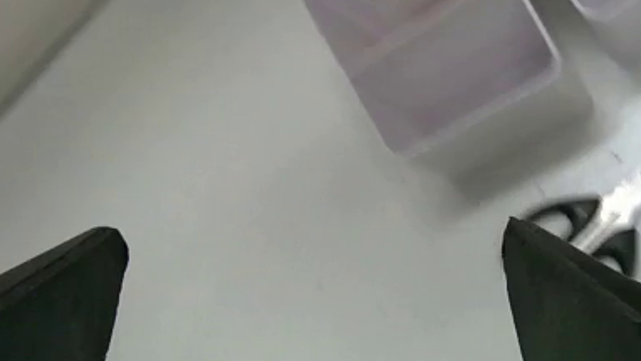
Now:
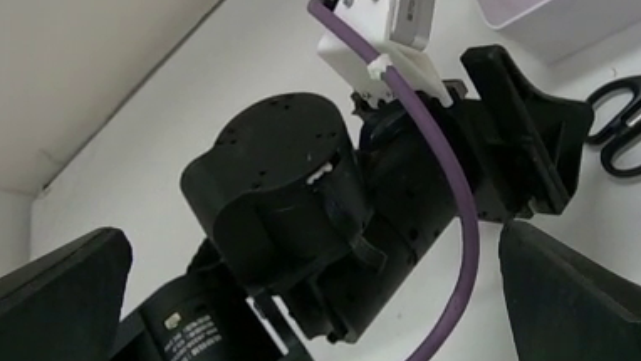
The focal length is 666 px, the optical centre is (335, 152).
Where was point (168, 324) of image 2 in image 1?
moved
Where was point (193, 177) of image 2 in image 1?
moved
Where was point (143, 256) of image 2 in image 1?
out of view
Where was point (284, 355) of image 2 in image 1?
out of view
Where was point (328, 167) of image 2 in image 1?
moved
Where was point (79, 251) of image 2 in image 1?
on the gripper
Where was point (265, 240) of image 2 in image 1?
out of view
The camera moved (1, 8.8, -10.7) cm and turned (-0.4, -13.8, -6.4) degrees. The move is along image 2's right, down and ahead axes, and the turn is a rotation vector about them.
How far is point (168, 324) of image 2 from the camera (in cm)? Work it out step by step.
Match in image 1: it moved, so can't triangulate
Depth by eye ≈ 28.6 cm
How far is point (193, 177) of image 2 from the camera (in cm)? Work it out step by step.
Match in image 1: it moved, so can't triangulate
Depth by eye ≈ 26.4 cm
